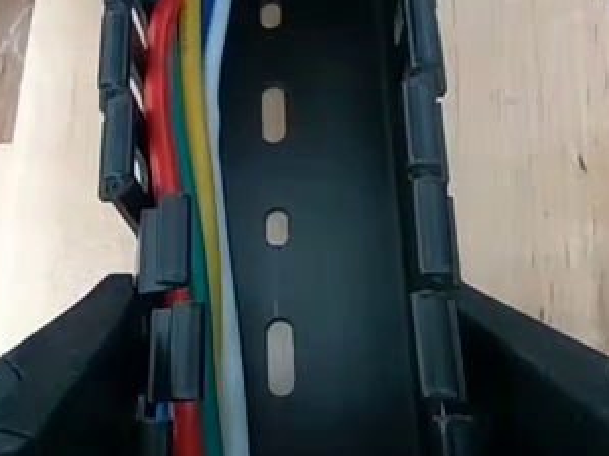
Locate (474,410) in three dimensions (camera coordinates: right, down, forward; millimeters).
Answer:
(22, 24, 90)

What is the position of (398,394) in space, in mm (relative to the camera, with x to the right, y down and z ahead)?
(14, 26, 105)

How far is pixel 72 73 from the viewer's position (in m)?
0.143

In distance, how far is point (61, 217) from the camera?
133mm

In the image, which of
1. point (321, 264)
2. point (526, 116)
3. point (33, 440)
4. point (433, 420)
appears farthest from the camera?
point (526, 116)

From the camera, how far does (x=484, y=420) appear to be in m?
0.089

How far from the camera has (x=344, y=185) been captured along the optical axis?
114 mm

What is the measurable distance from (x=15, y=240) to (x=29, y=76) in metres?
0.039

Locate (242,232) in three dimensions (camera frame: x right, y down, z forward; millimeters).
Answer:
(-11, 1, 113)

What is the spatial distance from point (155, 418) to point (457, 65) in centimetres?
9.5

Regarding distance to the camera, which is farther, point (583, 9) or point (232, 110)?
point (583, 9)

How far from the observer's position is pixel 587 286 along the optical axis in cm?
12.6

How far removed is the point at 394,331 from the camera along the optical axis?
10.8 cm

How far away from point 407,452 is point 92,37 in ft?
0.360

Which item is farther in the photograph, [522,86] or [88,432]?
[522,86]

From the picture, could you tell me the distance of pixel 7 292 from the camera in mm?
129

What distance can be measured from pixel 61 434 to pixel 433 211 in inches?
2.07

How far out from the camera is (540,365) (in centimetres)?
7.8

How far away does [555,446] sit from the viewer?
75mm

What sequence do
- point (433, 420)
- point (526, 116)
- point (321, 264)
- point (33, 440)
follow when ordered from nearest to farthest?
point (33, 440) → point (433, 420) → point (321, 264) → point (526, 116)

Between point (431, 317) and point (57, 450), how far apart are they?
4.8cm

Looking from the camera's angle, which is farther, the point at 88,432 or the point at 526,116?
the point at 526,116
